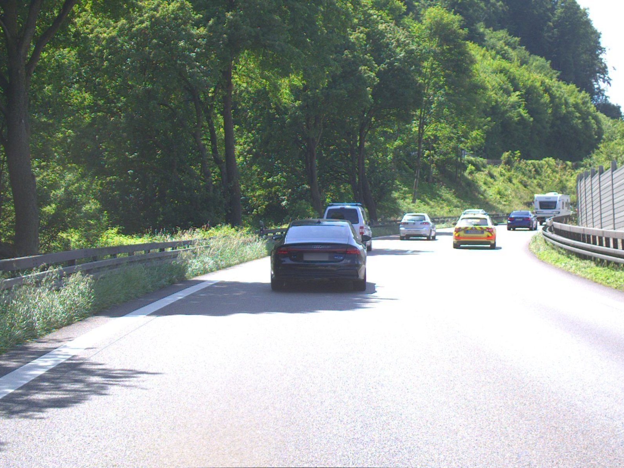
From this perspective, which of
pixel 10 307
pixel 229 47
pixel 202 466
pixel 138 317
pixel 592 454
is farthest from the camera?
pixel 229 47

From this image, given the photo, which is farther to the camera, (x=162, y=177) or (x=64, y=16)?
(x=162, y=177)

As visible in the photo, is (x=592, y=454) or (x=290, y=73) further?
(x=290, y=73)

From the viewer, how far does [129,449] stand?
28.5ft

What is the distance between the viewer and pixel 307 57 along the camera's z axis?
53.9m

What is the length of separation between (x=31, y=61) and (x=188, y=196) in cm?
2494

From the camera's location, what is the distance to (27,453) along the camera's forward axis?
27.7 ft

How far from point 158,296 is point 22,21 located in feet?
26.1

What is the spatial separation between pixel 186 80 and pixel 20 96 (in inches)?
880

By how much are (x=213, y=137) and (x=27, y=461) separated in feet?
168

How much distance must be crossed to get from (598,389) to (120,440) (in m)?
4.80

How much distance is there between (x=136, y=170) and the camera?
2166 inches

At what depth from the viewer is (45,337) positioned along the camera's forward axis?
16013 mm

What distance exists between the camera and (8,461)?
26.7 feet

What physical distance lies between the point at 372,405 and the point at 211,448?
90.9 inches

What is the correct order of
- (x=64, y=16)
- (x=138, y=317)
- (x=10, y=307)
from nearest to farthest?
(x=10, y=307), (x=138, y=317), (x=64, y=16)

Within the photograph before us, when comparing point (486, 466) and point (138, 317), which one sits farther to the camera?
point (138, 317)

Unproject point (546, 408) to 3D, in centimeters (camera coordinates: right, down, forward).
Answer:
(188, 139, 1074)

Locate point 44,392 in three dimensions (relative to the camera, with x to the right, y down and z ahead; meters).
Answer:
(-2.27, 1.34, 11.33)

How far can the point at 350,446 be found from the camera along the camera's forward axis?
879 centimetres

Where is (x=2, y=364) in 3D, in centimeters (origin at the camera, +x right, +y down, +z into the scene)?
(-311, 130, 1337)

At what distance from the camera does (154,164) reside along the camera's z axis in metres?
55.2

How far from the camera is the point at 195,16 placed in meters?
51.1
